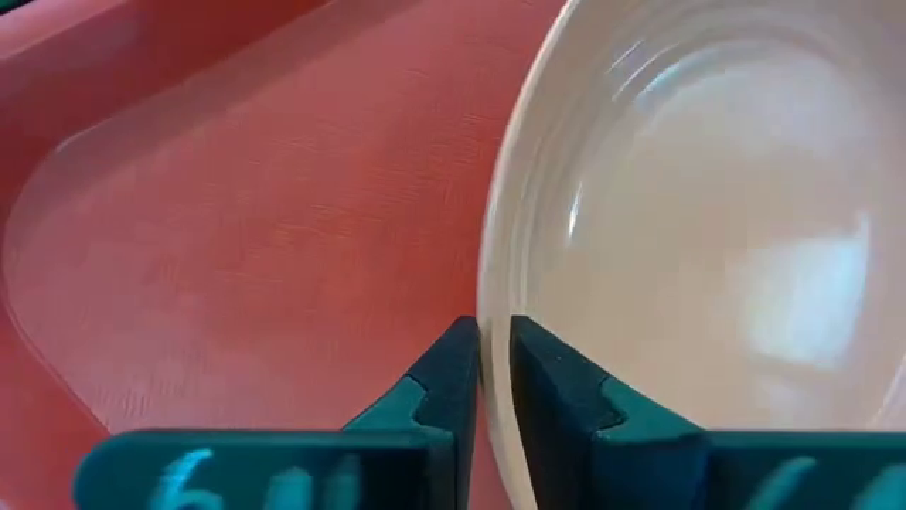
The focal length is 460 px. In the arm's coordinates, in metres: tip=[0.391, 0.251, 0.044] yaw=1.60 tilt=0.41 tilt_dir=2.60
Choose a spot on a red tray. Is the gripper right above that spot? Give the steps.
Red tray: pixel (249, 142)
Spot straight below the gripper: (453, 315)
Offset right in the picture ≈ -0.064 m
Offset up in the picture ≈ 0.055 m
Picture right, in the arm's axes = (cos(yaw), sin(yaw)) = (cos(1.60), sin(1.60)) = (-0.029, 1.000)
Picture up, in the arm's axes = (-sin(yaw), cos(yaw)) = (-1.000, -0.029)
Move = offset right × picture right + offset up × picture up = -0.064 × (-0.029, 1.000) + 0.055 × (-1.000, -0.029) = (-0.053, -0.066) m
Target = tip + move = (0.391, 0.251) + (-0.053, -0.066) = (0.338, 0.185) m
Distance to move = √((-0.053)² + (-0.066)²) = 0.085 m
Lined up (within 0.02 m)? 0.085 ≥ 0.02, so no
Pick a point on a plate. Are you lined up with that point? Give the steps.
Plate: pixel (694, 241)
Spot straight below the gripper: (453, 315)
Offset right in the picture ≈ 0.082 m
Offset up in the picture ≈ 0.025 m
Picture right, in the arm's axes = (cos(yaw), sin(yaw)) = (cos(1.60), sin(1.60)) = (-0.029, 1.000)
Picture up, in the arm's axes = (-sin(yaw), cos(yaw)) = (-1.000, -0.029)
Move = offset right × picture right + offset up × picture up = 0.082 × (-0.029, 1.000) + 0.025 × (-1.000, -0.029) = (-0.027, 0.081) m
Target = tip + move = (0.391, 0.251) + (-0.027, 0.081) = (0.364, 0.332) m
Distance to move = √((-0.027)² + 0.081²) = 0.085 m
Lined up (within 0.02 m)? 0.085 ≥ 0.02, so no
